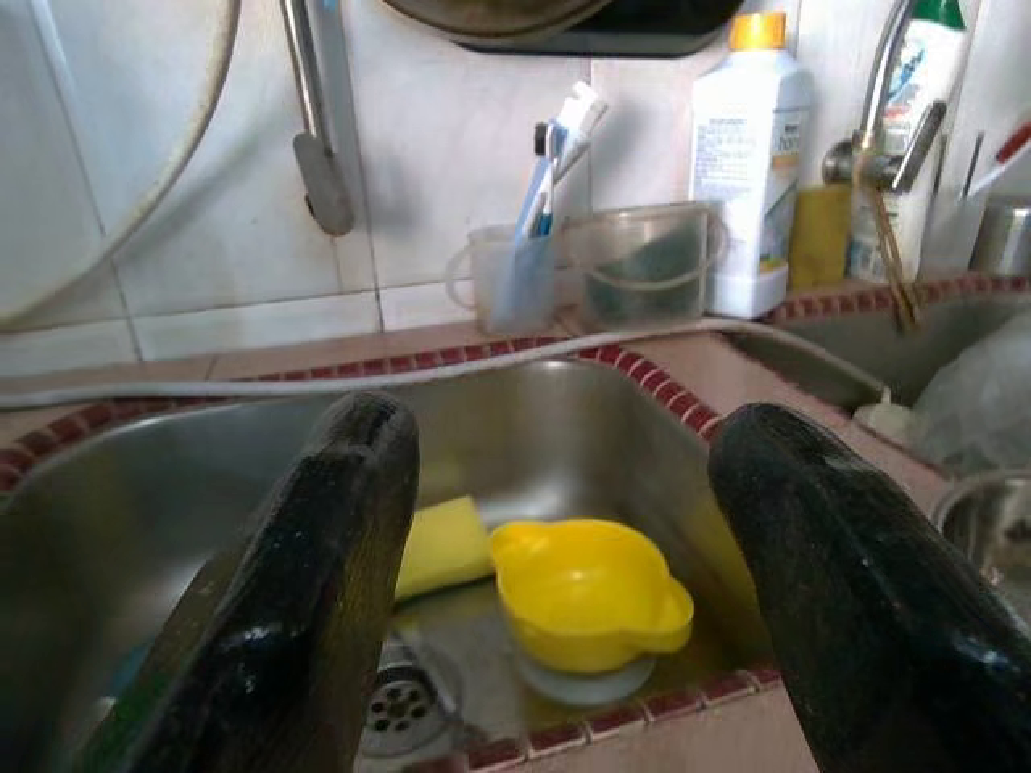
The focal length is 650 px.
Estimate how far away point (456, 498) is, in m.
0.524
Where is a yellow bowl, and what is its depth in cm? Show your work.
Location: (588, 591)
Edges: (587, 519), (597, 674)
Span in pixels = sqrt((597 - 587)^2 + (674 - 519)^2) = 155 px
Physical span: about 10.3 cm
Distance = focal length * physical span / span in pixels = 650 * 10.3 / 155 = 43.2 cm
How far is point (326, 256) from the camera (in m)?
0.515
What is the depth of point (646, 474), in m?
0.446
